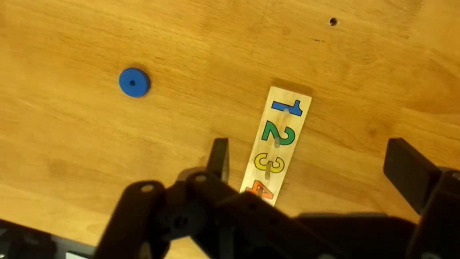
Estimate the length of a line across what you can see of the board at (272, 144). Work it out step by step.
Actual span ≈ 5.7 cm
Opposite edges: (255, 138), (293, 151)
Span in pixels = √((293 − 255)² + (151 − 138)²) = 40 px
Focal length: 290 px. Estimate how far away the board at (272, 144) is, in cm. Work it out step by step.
Distance from the camera = focal length × actual span / span in pixels = 290 × 5.7 / 40 = 41.3 cm
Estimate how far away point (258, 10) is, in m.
0.35
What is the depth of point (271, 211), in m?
0.09
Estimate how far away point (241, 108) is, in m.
0.40
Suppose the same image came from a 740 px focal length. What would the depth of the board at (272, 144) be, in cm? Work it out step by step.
Distance from the camera = focal length × actual span / span in pixels = 740 × 5.7 / 40 = 105.5 cm
